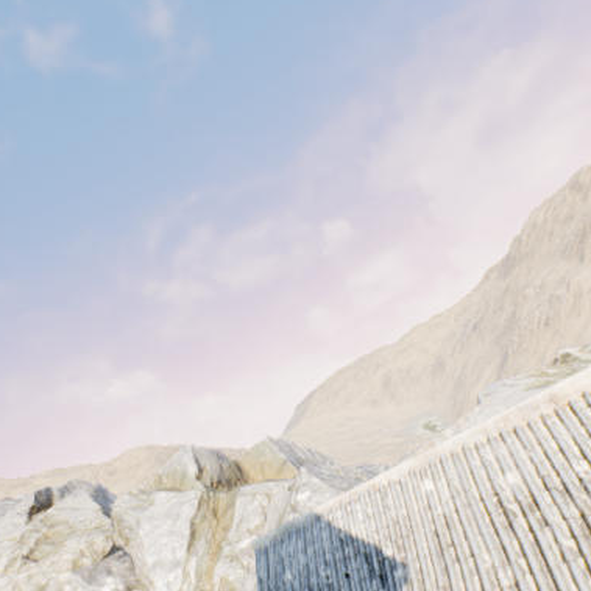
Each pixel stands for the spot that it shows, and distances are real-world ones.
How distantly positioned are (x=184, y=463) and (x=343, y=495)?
26467 mm

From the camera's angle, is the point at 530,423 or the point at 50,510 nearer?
the point at 530,423

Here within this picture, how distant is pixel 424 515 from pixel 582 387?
2.66 meters

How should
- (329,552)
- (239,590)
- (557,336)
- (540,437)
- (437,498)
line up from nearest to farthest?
(540,437) → (437,498) → (329,552) → (239,590) → (557,336)

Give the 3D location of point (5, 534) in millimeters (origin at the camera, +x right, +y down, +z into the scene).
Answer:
(-19778, 16269, 31541)

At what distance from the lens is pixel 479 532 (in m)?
6.41

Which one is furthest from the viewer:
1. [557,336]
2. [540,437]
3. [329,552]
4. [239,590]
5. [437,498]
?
[557,336]

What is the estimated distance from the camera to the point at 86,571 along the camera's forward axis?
90.1 ft

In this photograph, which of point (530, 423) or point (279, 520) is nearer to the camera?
point (530, 423)

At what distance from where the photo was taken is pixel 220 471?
1306 inches

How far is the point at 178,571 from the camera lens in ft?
86.0

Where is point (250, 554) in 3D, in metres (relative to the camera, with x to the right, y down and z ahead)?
(-2.62, 14.41, 26.85)

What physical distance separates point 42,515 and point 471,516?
36.1 meters

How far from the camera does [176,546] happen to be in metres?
27.4

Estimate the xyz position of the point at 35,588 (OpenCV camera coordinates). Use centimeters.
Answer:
(-1582, 1778, 2809)

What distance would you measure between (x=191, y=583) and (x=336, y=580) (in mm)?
22437

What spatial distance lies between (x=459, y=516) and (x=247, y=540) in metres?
24.0

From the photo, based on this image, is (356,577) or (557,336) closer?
(356,577)

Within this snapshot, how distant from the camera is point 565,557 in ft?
18.4

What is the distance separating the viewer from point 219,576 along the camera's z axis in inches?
1025

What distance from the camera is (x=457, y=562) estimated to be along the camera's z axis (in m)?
6.43

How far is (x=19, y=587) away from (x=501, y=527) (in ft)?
107

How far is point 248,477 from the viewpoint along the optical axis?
35.3 metres
